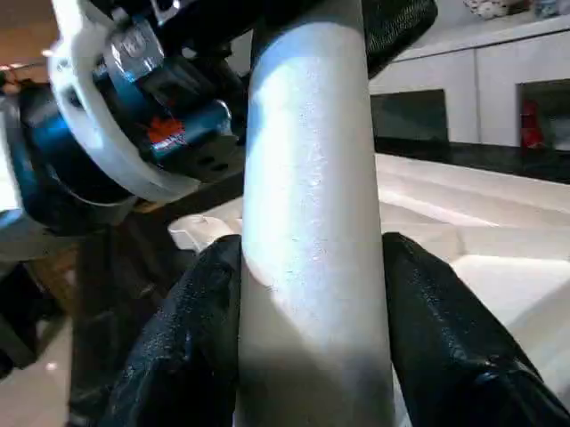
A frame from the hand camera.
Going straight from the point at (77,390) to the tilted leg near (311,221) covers 347 millimeters.
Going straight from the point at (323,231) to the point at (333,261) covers 8 millimeters.
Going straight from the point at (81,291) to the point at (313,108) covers 515 millimeters.
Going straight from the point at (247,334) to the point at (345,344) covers 23 millimeters.
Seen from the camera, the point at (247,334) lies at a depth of 85 millimeters.
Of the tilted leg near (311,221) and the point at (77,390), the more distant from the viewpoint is the point at (77,390).
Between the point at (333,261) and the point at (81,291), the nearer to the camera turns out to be the point at (333,261).
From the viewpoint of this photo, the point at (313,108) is 97 millimeters away.
